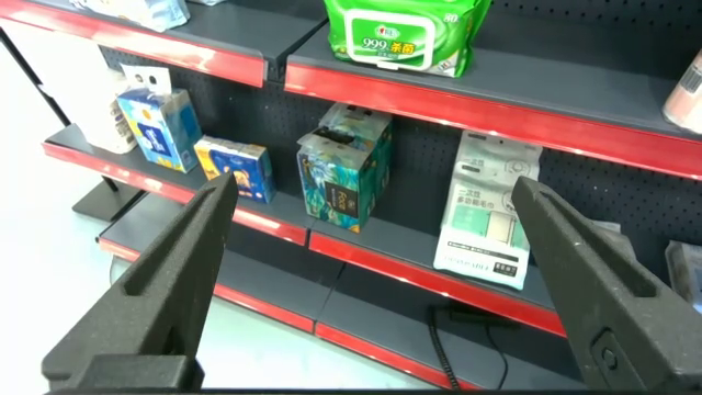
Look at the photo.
Who's farther from the camera here, the green wipes pack or the blue box near [225, 157]?
Answer: the blue box
Can you tell how far the teal box near [159, 114] is from the camera?
Answer: roughly 757 millimeters
What would you say the width of the teal box near [159, 114] is?
Answer: roughly 149 millimeters
Find the real distance, not the image one, between the green wipes pack near [410, 34] and the teal box near [159, 114].
Answer: roughly 577 millimeters
